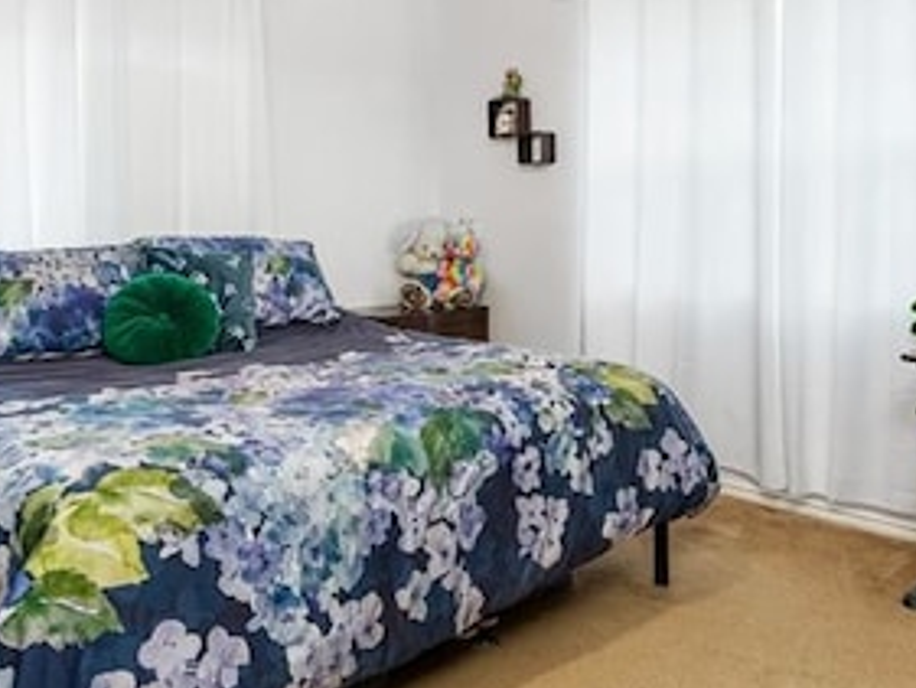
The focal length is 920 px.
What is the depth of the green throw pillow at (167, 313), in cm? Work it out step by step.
Edges: (101, 320), (221, 319)
Physical span ≈ 39.0 cm
Span in pixels = √((221 - 101)² + (320 - 319)²) = 120 px
Distance = focal length × physical span / span in pixels = 920 × 39.0 / 120 = 299.0 cm
